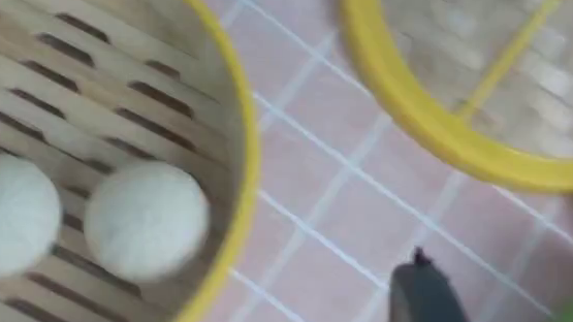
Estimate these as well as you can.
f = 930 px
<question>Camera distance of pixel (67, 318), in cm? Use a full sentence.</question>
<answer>Pixel (67, 318) has a depth from the camera of 38.4 centimeters.</answer>
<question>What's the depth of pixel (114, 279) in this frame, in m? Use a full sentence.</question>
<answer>From the lens, pixel (114, 279) is about 0.395 meters away.</answer>
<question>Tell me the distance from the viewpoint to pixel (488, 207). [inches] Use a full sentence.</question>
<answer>From where the picture was taken, pixel (488, 207) is about 19.3 inches away.</answer>
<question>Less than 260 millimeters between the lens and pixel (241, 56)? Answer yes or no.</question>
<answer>no</answer>
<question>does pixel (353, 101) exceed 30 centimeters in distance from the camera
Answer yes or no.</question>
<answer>yes</answer>
